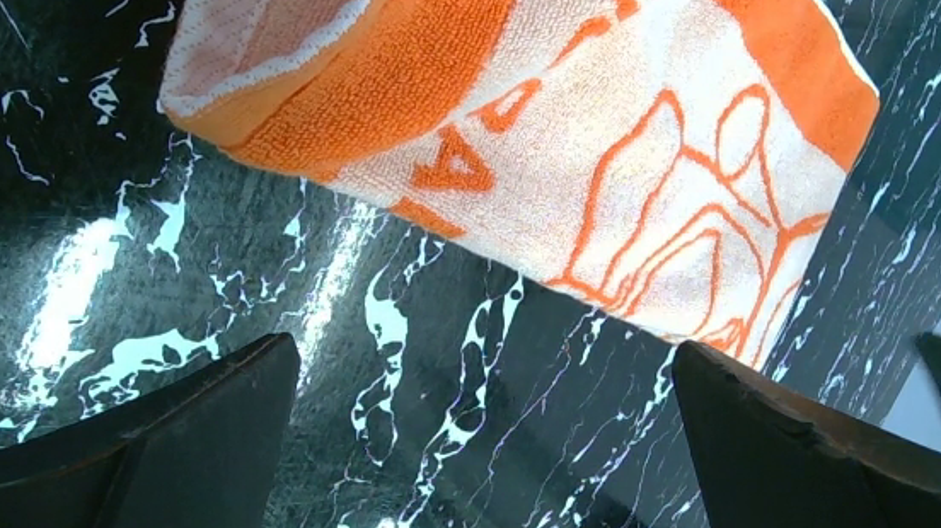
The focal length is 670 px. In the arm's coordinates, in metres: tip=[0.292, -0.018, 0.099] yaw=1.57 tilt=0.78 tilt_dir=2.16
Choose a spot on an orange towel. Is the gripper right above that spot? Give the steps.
Orange towel: at (577, 60)
Going straight down, the gripper lands at: (307, 227)
Error right in the picture ≈ 0.077 m
Error up in the picture ≈ 0.050 m
Picture right, in the arm's axes = (cos(yaw), sin(yaw)) = (cos(1.57), sin(1.57)) = (0.001, 1.000)
Picture up, in the arm's axes = (-sin(yaw), cos(yaw)) = (-1.000, 0.001)
Move = error right × picture right + error up × picture up = 0.077 × (0.001, 1.000) + 0.050 × (-1.000, 0.001) = (-0.050, 0.077) m
Target = tip + move = (0.292, -0.018) + (-0.050, 0.077) = (0.242, 0.059) m
Distance to move = √((-0.050)² + 0.077²) = 0.092 m
Lined up (within 0.02 m)? 0.092 ≥ 0.02, so no
